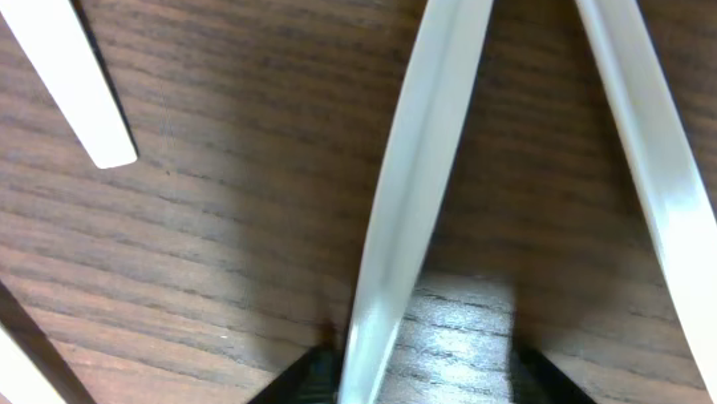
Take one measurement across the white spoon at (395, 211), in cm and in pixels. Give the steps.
True span ≈ 1.2 cm
Endpoints: (373, 205), (435, 222)
Span in pixels = √((435 - 373)² + (222 - 205)²) = 64 px
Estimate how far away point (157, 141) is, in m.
0.078
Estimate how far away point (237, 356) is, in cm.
9.5
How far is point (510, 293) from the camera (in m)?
0.088
